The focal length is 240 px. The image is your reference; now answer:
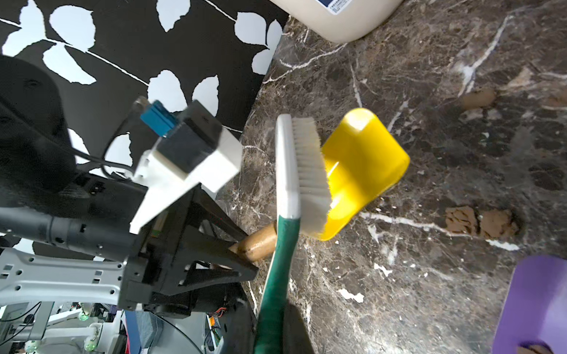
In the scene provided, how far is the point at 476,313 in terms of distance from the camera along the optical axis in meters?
0.184

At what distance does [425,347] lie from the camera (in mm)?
201

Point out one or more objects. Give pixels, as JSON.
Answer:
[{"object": "purple blade", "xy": [562, 309]}, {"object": "brush", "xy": [301, 172]}]

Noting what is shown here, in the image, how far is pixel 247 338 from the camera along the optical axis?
0.074 metres

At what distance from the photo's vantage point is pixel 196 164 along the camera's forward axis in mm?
147

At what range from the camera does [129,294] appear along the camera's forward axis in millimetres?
163

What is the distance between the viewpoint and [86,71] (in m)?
0.497

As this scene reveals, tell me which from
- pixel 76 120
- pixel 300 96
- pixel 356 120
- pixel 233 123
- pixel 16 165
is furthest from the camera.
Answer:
pixel 233 123

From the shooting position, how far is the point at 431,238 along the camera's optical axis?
0.220 metres

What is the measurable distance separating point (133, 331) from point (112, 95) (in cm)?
68.8

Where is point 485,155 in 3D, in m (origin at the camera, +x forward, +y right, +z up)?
(0.207, 0.159, 0.016)

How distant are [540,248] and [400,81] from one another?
0.626 feet

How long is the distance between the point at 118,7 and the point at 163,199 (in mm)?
561

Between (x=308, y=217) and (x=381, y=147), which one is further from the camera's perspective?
(x=381, y=147)

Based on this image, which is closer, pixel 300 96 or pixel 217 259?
pixel 217 259

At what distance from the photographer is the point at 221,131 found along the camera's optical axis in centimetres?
15.6

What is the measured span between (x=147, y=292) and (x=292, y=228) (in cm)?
12.1

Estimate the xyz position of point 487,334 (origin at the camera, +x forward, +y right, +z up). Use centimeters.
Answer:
(17.7, 13.6, -9.9)
